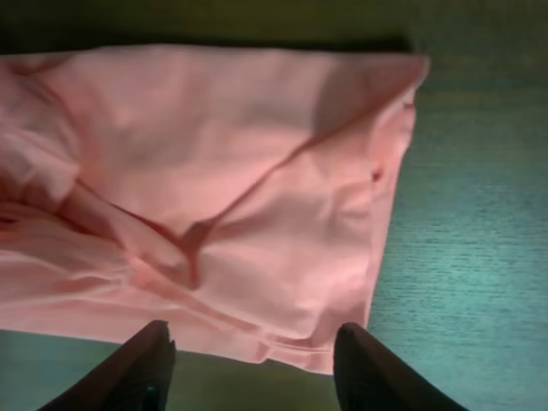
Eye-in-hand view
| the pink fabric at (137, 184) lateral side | left |
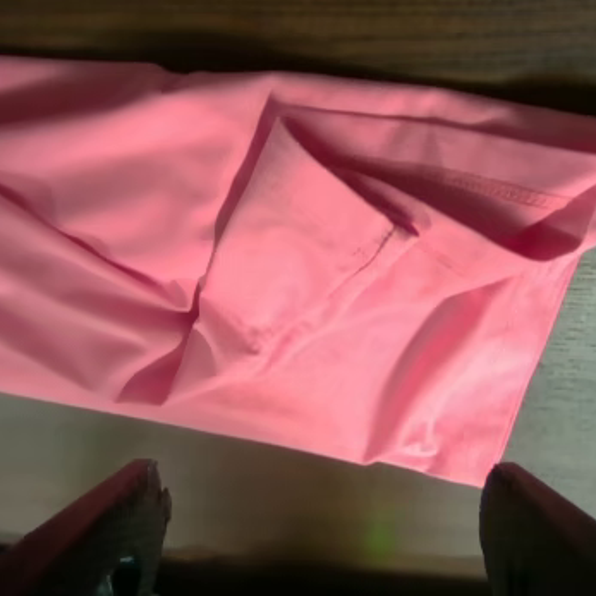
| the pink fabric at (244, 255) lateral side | left |
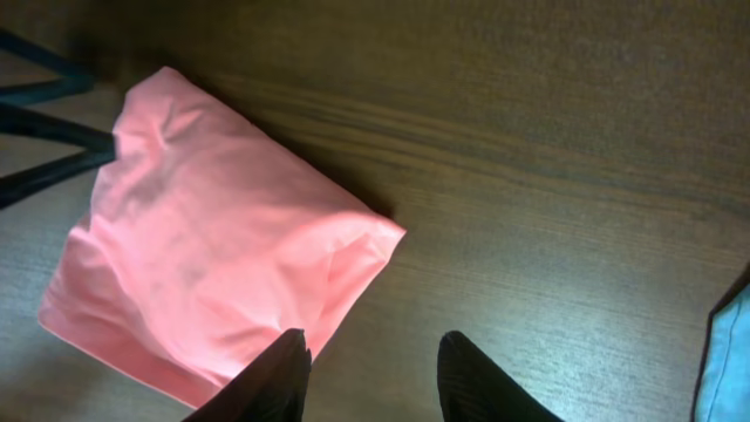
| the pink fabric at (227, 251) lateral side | left |
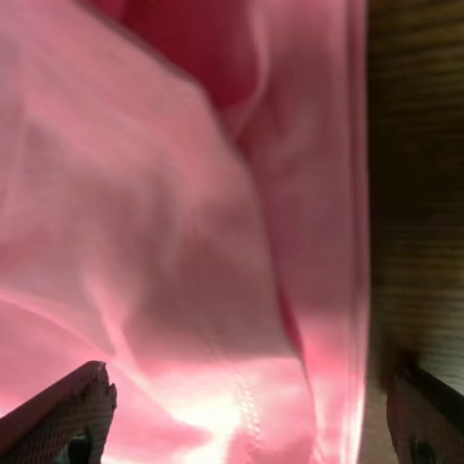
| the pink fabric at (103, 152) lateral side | left |
